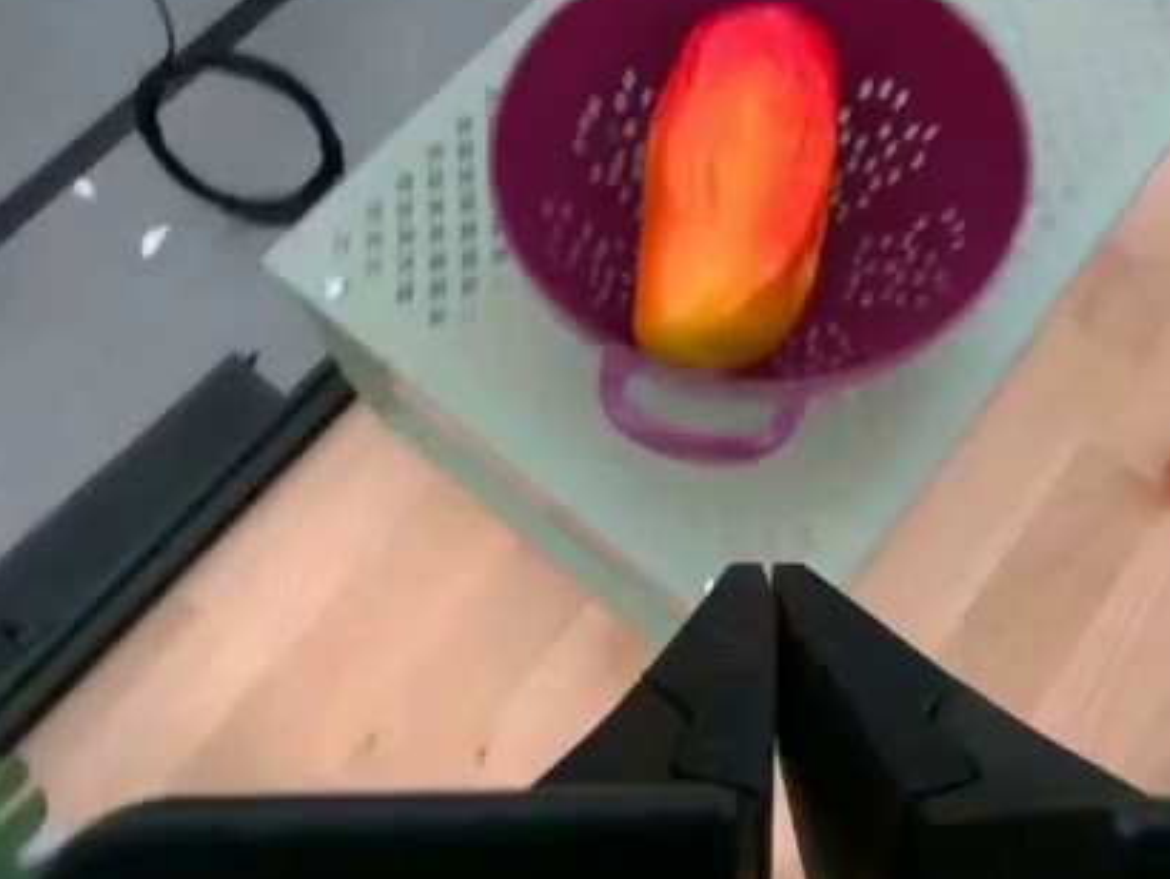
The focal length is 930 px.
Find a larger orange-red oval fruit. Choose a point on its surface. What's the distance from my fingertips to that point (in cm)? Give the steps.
Where the fingertips would meet: at (760, 596), depth ≈ 11.0 cm
Larger orange-red oval fruit: at (746, 109), depth ≈ 26.6 cm
Ahead = object depth - fingertip depth = 26.6 - 11.0 = 15.6 cm
Right of the fingertips ≈ 1.0 cm
Down from the fingertips ≈ -11.3 cm
Distance = √(ahead² + right² + down²) = √(15.6² + 1.0² + (-11.3)²) = 19.3 cm
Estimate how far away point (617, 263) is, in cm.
29.1
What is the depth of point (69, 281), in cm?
142.7
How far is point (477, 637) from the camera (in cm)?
43.2
